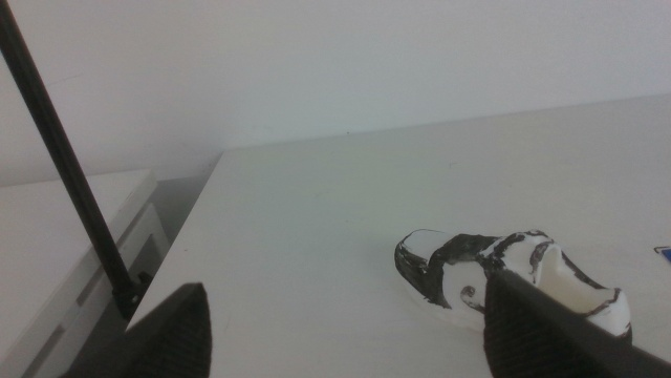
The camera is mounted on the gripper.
depth reading for the thin black pole located at (72, 180) (centimeters) = 43.3
sensor-to-pixel (295, 289) distance (centimeters) = 37.8
sensor-to-pixel (324, 44) distance (centimeters) = 58.4
measured depth of pixel (306, 245) (centimeters) = 43.0
pixel (598, 322) camera range (centimeters) = 24.0
pixel (39, 265) distance from viewpoint (centimeters) = 47.1
